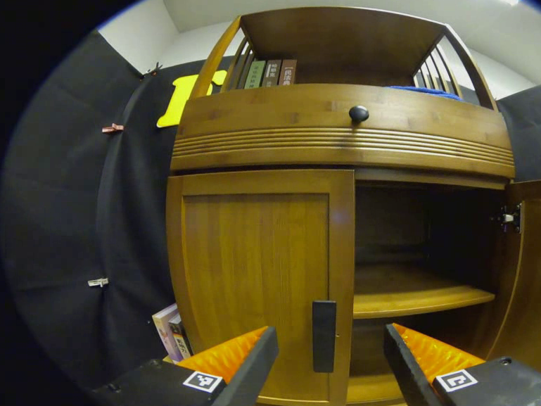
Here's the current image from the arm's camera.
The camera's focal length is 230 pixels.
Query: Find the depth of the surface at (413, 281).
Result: 14.5 in
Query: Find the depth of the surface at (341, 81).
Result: 27.9 in
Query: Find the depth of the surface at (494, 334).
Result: 6.7 in
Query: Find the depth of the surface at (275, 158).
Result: 11.9 in
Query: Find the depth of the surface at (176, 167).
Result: 13.2 in
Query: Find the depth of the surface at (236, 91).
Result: 13.2 in
